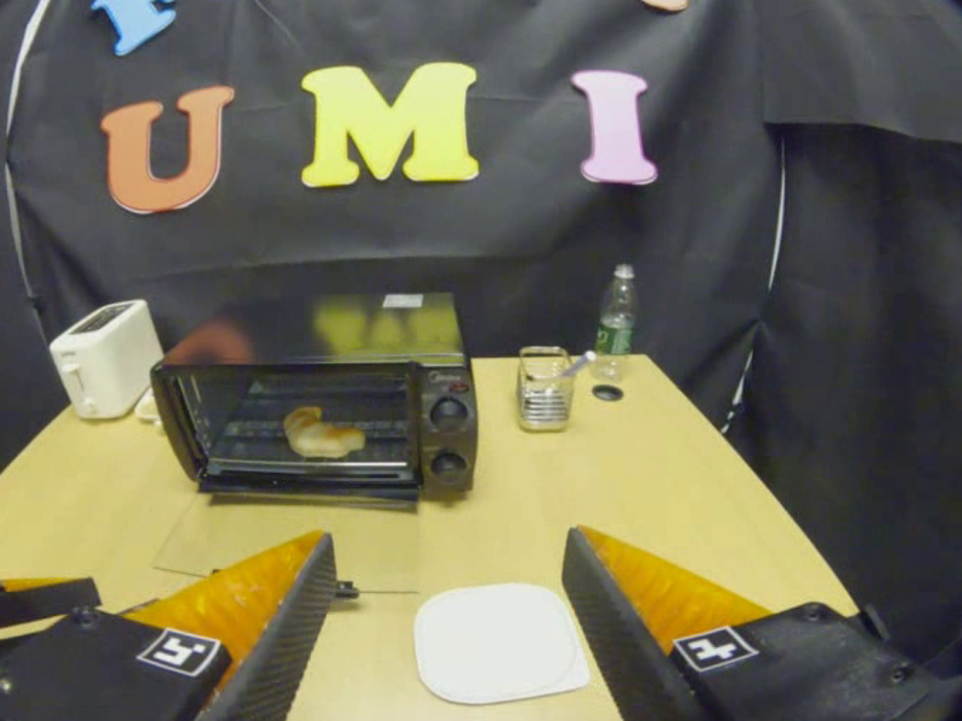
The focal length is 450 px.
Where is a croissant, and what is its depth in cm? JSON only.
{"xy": [322, 440], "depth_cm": 50.8}
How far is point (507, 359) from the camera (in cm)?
86.2
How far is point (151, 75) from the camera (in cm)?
61.1
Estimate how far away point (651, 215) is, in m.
0.889
